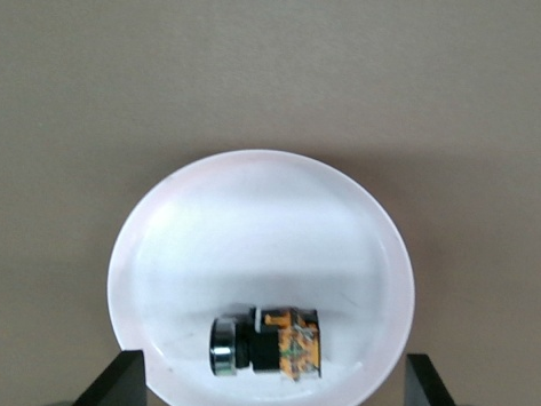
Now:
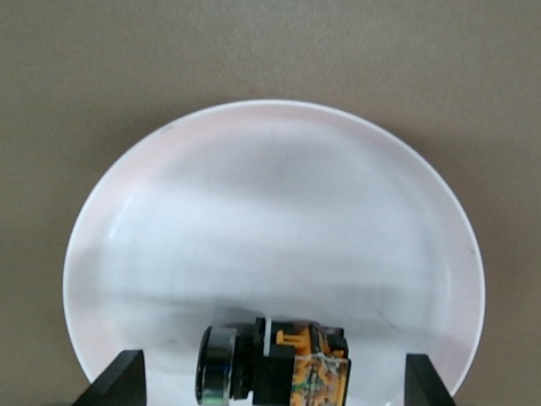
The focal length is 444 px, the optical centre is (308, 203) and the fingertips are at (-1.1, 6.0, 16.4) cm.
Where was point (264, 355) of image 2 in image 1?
[257, 332]
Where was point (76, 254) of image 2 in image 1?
[113, 276]
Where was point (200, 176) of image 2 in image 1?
[197, 210]
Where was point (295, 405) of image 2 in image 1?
[284, 367]
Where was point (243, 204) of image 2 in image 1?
[230, 226]
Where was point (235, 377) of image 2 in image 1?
[237, 352]
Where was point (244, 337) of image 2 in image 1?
[241, 323]
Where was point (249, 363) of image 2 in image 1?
[247, 339]
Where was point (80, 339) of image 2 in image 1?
[123, 336]
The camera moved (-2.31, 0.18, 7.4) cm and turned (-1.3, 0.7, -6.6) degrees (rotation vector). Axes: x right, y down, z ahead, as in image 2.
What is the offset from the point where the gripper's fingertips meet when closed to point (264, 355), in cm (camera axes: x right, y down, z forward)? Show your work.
In image 1: (257, 332)
Lens distortion: small
With the camera's turn undone = (257, 332) rotated by (1.3, -0.7, 6.6) degrees = (238, 314)
Shift in y = 314 - 355 = -41 px
Pixels from centre = 314 - 203 = 111 px
Depth = (focal length * move down - pixels from centre * move ahead) / shift = (444 * 0.18 - 111 * 7.4) / (-41) = (79.92 - 821.4) / (-41) = -741.48 / (-41) = 18.1 cm
Right of the camera = (x - centre x) * depth / focal length = (264 - 308) * 18.1 / 444 = -1.8 cm
Down from the camera = (y - centre y) * depth / focal length = (355 - 203) * 18.1 / 444 = 6.2 cm
Offset = (right, down, depth) - fingertips = (-1.8, 6.2, 18.1) - (-1.1, 6.0, 16.4) = (-0.7, 0.2, 1.7) cm
Between the fingers? no
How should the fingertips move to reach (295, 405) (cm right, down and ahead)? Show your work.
In image 1: (284, 367)
Lens distortion: small
With the camera's turn undone = (284, 367) rotated by (1.3, -0.7, 6.6) degrees = (261, 352)
Shift in y = 352 - 405 = -53 px
Pixels from centre = 352 - 203 = 149 px
Depth = (focal length * move down - pixels from centre * move ahead) / shift = (444 * 0.18 - 149 * 7.4) / (-53) = (79.92 - 1102.6) / (-53) = -1022.68 / (-53) = 19.3 cm
Right of the camera = (x - centre x) * depth / focal length = (295 - 308) * 19.3 / 444 = -0.6 cm
Down from the camera = (y - centre y) * depth / focal length = (405 - 203) * 19.3 / 444 = 8.8 cm
Offset = (right, down, depth) - fingertips = (-0.6, 8.8, 19.3) - (-1.1, 6.0, 16.4) = (0.5, 2.8, 2.9) cm
Between the fingers? no
